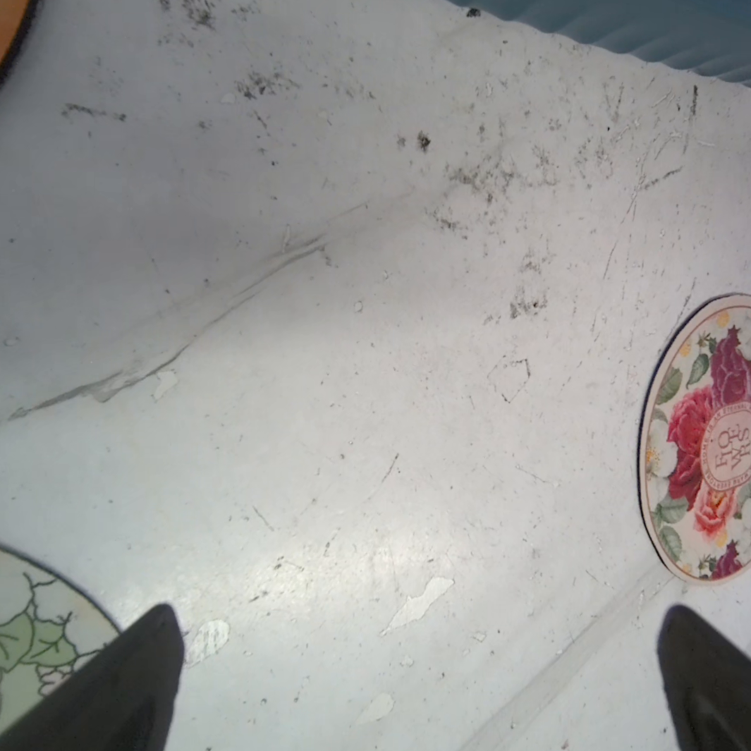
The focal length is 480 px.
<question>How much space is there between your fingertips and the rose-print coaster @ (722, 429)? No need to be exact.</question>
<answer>Around 29 cm</answer>
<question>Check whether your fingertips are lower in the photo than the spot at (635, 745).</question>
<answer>No</answer>
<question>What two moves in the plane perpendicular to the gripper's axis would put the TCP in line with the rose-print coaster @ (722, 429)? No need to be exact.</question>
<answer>19 cm to the right and 9 cm down</answer>
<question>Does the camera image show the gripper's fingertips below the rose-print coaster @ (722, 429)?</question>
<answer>Yes</answer>
